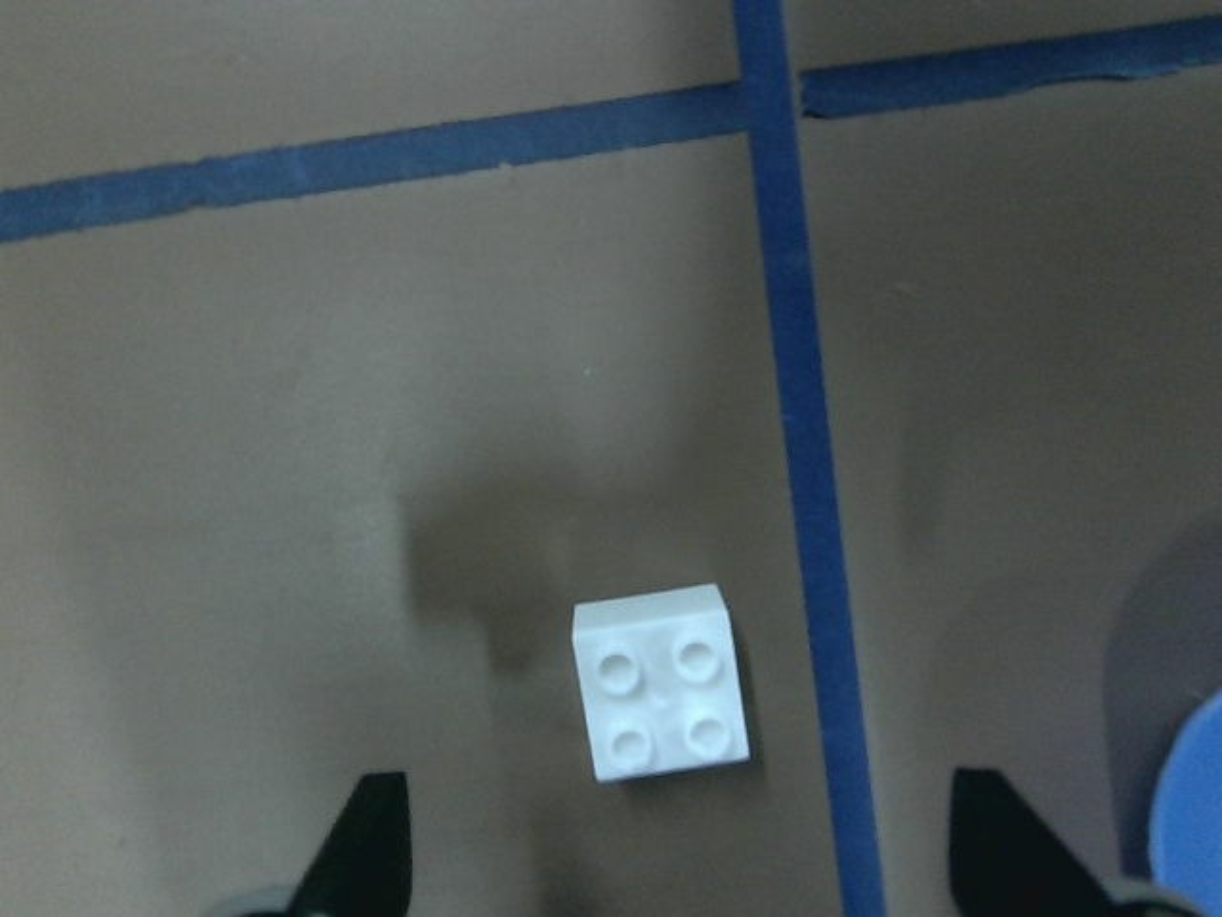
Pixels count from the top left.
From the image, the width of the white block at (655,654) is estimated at 3.1 centimetres.
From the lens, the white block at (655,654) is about 17.3 centimetres away.
